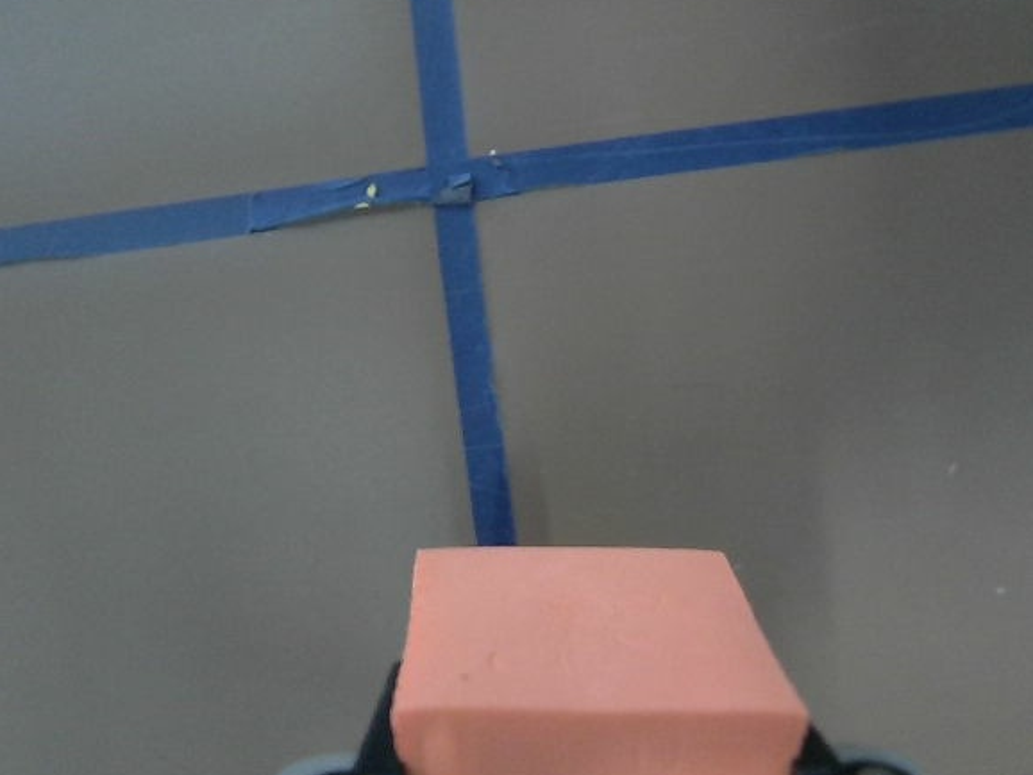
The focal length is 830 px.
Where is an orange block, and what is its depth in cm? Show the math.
Location: (588, 688)
Edges: (397, 688), (792, 688)
Size in the image = 792 − 397 = 395 px
Physical size ≈ 6.0 cm
Distance from the camera = focal length × physical size ÷ size in the image = 830 × 6.0 ÷ 395 = 12.6 cm
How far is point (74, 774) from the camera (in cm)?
21.8
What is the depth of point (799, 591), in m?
0.205
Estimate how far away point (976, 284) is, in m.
0.197
